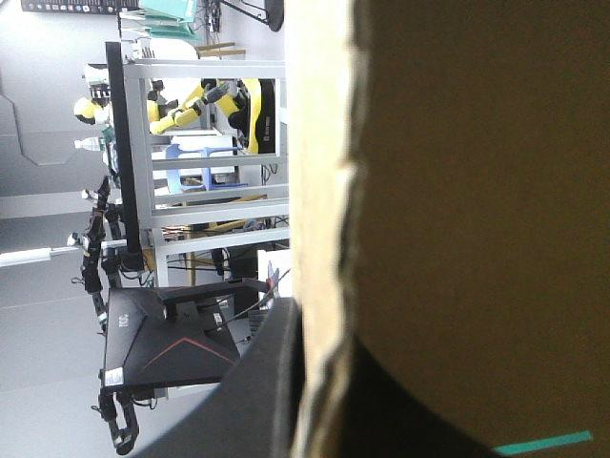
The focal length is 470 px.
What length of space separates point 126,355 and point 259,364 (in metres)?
1.367

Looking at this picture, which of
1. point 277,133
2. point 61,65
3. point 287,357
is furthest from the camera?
point 61,65

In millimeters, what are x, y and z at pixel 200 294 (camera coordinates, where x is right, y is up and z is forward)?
(-329, -291, 1546)

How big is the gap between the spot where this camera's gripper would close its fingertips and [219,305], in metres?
1.550

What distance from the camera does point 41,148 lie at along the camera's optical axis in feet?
16.013

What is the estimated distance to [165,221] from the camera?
185.3 cm

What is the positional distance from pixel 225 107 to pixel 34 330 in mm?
2192

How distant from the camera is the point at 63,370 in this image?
3.223 meters

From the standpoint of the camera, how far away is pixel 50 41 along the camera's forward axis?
15.411ft

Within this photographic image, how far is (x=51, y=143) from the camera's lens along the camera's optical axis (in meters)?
4.886

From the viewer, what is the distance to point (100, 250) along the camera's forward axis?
184.3cm

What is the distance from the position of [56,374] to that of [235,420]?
3.697m

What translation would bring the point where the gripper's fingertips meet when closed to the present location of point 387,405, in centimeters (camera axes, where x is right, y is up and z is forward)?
(1.1, 0.2, -5.0)

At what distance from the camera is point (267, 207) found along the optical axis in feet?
6.779

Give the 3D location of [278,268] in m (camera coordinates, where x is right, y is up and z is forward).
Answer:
(-0.077, -0.218, 1.623)

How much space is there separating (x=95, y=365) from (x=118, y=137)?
7.407 ft

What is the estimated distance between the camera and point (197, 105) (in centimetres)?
329.3

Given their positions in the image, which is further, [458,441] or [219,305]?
[219,305]

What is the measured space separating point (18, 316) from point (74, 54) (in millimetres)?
2606

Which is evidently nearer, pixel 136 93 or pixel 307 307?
pixel 307 307

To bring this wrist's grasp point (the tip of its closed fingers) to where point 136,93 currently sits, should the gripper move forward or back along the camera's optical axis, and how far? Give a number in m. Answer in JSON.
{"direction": "forward", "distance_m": 1.582}

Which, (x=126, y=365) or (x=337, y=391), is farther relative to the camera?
(x=126, y=365)

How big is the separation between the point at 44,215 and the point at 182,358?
431.1 cm

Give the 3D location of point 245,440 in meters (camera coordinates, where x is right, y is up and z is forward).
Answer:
(-0.007, -0.030, 0.061)

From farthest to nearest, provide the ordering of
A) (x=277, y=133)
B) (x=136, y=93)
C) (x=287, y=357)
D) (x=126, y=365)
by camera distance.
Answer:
(x=277, y=133), (x=136, y=93), (x=126, y=365), (x=287, y=357)

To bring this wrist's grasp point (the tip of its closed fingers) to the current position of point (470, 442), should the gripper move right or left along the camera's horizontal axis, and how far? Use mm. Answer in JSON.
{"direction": "right", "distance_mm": 20}

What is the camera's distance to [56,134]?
4.873 m
